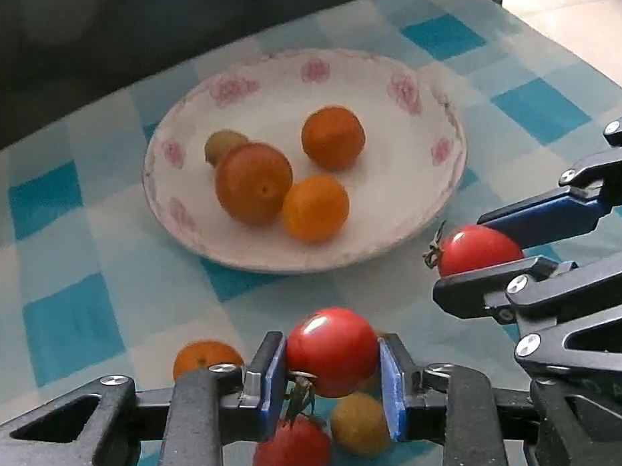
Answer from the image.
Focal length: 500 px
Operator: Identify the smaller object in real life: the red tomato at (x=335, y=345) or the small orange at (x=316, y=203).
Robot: red tomato
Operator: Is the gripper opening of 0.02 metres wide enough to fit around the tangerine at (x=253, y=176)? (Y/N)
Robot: N
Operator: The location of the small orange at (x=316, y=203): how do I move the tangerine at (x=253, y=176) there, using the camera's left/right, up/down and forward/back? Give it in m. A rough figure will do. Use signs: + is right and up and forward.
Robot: [+0.03, -0.01, +0.00]
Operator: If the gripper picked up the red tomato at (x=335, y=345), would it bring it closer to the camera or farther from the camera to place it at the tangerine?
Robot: farther
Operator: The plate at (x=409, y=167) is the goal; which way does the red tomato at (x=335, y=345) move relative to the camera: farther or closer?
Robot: farther
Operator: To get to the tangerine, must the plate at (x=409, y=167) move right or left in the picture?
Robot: left
